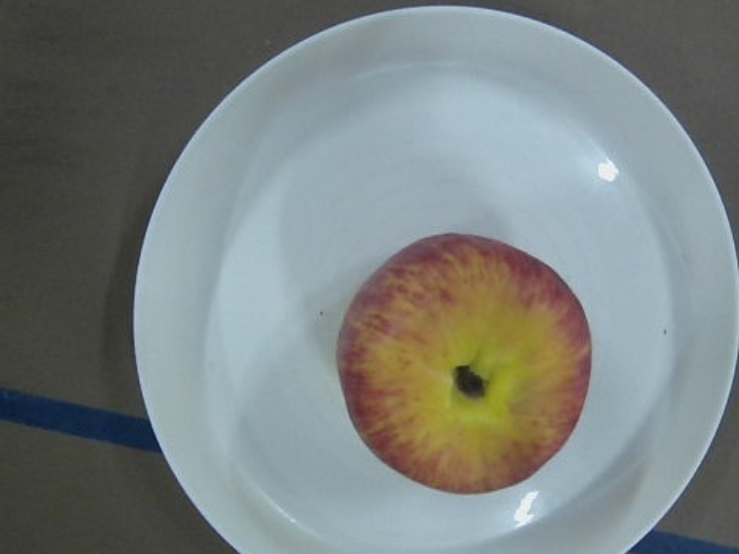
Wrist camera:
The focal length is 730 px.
Q1. How much distance lies between the spot at pixel 70,349 and the white plate located at 306,170, point to point? In inches, please.
A1. Around 3.6 inches, point to point.

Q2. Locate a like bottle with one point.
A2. I can't see the like bottle here.

Q3. Between the spot at pixel 132,78 and the spot at pixel 86,431, how far is it? In inches, please.
A3. ~4.3 inches

Q4. Is the spot at pixel 291,477 more in the foreground than the apple located at 466,364? (yes/no)
A4. No.

Q5. Need depth of the spot at pixel 204,117 from the camera. In inches, please.
A5. Around 9.1 inches.

